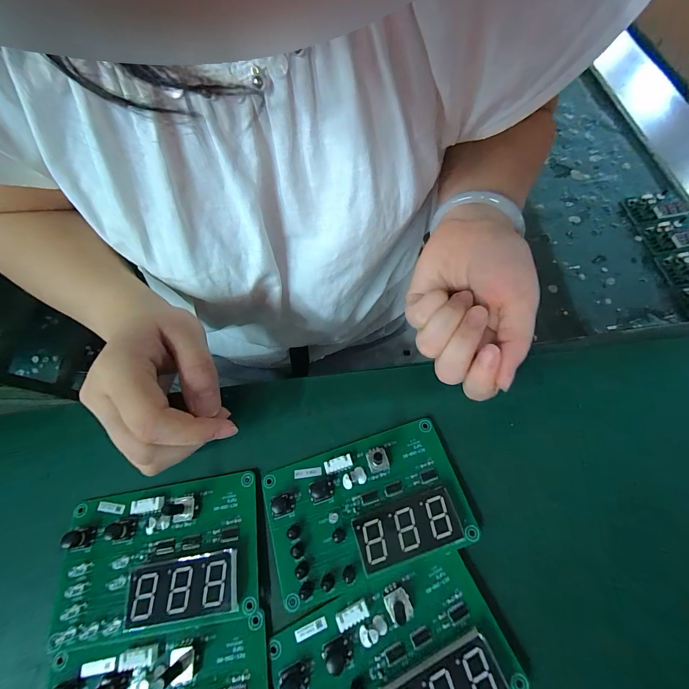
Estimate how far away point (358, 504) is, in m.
0.18
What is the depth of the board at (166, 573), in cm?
18.7
